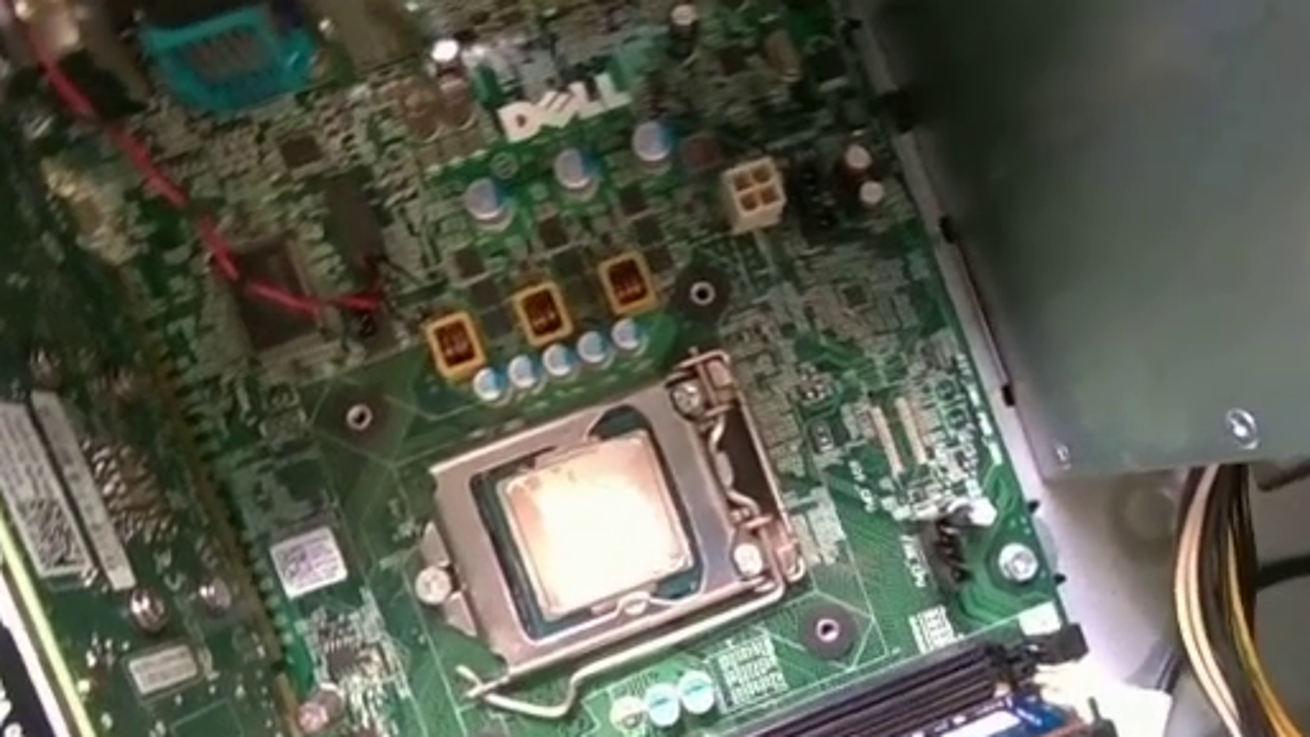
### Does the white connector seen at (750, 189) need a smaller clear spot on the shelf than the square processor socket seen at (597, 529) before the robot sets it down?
yes

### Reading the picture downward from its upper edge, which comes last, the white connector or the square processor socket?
the square processor socket

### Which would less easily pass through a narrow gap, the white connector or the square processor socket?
the square processor socket

